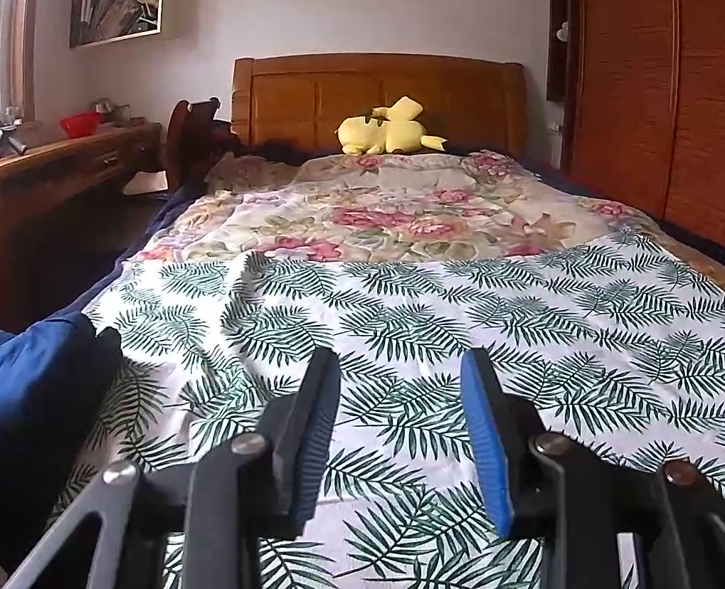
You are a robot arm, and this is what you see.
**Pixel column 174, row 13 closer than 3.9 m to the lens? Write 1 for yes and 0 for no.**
1

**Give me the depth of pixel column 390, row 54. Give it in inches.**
74.2 in

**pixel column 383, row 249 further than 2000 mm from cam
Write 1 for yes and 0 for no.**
0

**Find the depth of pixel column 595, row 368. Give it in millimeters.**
541 mm

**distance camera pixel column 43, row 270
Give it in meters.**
1.149 m

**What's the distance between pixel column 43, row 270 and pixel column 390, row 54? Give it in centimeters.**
176.7 cm

